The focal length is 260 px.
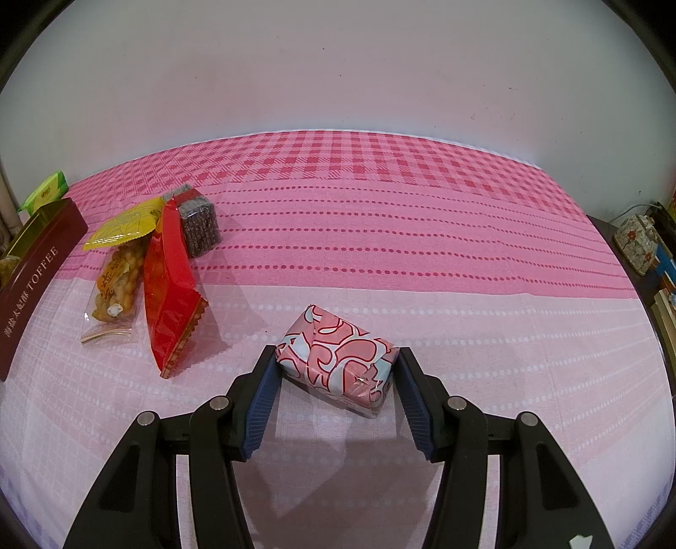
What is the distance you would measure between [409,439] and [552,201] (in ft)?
1.19

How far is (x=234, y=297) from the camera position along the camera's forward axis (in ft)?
0.49

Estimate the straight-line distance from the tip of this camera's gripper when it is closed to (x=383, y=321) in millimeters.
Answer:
33

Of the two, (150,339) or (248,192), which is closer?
(150,339)

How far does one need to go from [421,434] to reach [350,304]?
0.284 feet

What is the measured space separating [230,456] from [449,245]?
18.7 cm

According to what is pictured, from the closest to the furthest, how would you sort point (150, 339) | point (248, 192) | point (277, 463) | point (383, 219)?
point (277, 463) → point (150, 339) → point (383, 219) → point (248, 192)

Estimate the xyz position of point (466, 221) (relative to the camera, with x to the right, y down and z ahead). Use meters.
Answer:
(0.114, -0.057, 0.204)

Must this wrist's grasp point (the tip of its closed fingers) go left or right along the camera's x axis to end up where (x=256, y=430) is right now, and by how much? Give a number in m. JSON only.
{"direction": "left", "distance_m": 0.028}

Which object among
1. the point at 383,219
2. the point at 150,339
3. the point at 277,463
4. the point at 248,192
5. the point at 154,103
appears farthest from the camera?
the point at 154,103

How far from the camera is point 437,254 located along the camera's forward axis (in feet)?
0.57

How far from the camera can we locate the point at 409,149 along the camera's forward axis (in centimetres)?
30.2

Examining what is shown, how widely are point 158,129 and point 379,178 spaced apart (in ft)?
1.31

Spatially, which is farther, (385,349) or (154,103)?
(154,103)

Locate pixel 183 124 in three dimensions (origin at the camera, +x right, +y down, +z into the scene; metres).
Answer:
(-0.256, -0.271, 0.318)

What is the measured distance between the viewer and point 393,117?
324mm

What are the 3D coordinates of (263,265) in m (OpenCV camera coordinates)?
(-0.048, -0.014, 0.166)

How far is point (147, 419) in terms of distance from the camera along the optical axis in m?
0.06

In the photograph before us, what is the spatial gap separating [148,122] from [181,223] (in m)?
0.37

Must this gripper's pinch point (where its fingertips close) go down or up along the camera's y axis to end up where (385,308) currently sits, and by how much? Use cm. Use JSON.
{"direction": "up", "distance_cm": 2.4}

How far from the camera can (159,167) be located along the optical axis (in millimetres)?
298

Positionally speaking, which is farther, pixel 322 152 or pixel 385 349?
pixel 322 152

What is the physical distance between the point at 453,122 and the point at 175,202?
393mm

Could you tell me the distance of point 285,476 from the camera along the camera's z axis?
0.296 ft

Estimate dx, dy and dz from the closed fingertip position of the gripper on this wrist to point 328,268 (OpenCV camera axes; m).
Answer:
(-0.006, -0.048, 0.036)

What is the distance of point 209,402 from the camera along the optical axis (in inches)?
2.86

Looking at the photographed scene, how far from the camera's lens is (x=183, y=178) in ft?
0.84
